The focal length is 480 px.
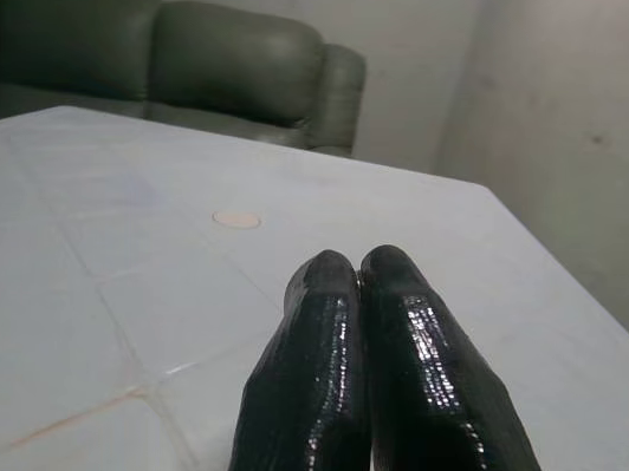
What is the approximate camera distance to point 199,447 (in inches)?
8.76

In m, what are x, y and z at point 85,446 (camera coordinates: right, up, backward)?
(-0.103, -0.095, -0.212)

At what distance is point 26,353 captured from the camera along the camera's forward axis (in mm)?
257

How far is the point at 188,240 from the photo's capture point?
1.399 feet

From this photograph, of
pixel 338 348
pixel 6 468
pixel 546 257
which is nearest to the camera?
pixel 338 348

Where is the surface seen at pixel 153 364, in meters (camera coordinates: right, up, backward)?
(-0.091, -0.073, -0.269)

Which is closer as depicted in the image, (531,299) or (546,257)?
(531,299)

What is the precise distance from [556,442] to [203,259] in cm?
28.1

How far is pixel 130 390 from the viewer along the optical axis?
24.8 cm

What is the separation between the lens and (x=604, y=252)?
32.83 inches

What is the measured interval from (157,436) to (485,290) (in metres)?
0.326

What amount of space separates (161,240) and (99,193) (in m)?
0.122

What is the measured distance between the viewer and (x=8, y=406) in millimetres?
223

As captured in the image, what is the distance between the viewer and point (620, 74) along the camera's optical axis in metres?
0.873

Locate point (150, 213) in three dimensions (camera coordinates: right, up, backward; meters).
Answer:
(-0.160, 0.022, -0.466)

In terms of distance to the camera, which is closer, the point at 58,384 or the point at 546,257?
the point at 58,384

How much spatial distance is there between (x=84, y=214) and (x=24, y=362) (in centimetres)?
21.1

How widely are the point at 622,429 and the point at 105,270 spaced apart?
0.362 m

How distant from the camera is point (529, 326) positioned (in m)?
0.400

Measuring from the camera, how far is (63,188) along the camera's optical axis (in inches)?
18.89

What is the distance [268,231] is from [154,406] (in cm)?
25.6

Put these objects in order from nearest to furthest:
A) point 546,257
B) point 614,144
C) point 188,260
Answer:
point 188,260 < point 546,257 < point 614,144
